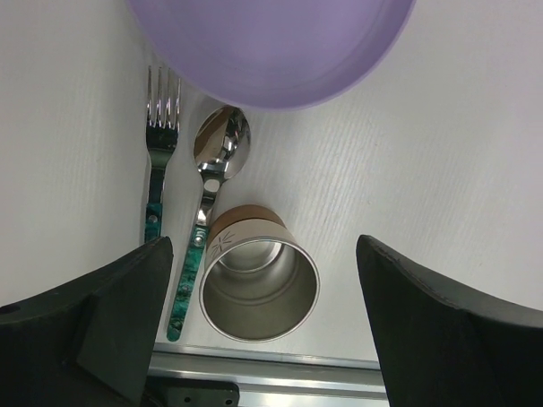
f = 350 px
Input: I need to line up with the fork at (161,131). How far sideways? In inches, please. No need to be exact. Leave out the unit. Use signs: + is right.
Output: -3
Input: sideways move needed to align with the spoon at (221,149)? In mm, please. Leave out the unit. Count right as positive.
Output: -30
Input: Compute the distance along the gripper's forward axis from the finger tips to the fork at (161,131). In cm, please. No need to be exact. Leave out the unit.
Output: 12
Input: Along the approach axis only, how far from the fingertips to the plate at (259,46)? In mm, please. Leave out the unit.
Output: 166
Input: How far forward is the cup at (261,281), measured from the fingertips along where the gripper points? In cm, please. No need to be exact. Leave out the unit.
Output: 5
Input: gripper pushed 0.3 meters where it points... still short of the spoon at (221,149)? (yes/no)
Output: No.
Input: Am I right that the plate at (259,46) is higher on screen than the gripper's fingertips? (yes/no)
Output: Yes.
